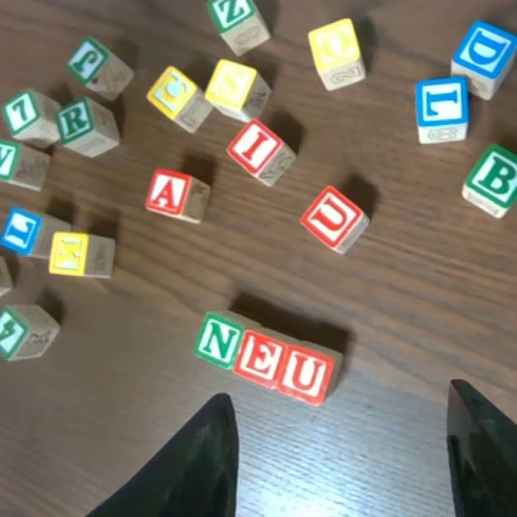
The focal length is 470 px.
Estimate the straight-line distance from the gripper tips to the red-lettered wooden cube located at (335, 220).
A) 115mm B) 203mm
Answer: B) 203mm
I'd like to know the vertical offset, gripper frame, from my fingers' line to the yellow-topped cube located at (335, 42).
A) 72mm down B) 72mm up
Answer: B) 72mm up
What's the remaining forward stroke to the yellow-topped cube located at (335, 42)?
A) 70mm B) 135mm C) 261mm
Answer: C) 261mm
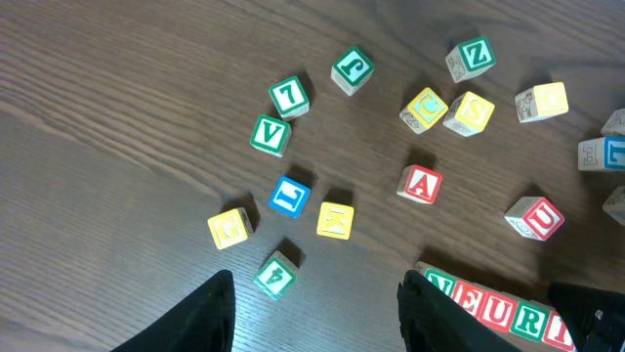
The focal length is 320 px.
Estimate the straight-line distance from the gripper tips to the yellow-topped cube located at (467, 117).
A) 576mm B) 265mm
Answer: B) 265mm
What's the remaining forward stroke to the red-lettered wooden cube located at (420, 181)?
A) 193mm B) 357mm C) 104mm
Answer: A) 193mm
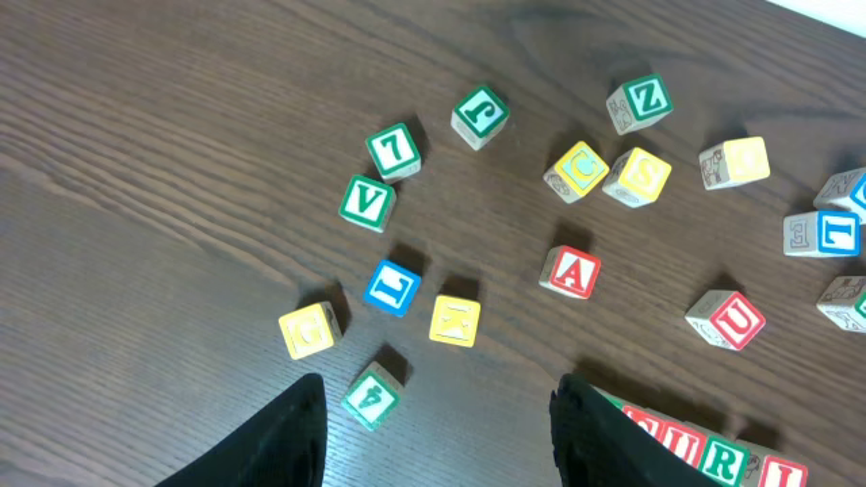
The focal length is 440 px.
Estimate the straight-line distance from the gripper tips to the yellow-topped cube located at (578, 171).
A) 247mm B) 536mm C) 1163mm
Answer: A) 247mm
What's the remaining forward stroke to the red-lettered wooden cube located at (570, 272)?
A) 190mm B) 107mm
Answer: A) 190mm
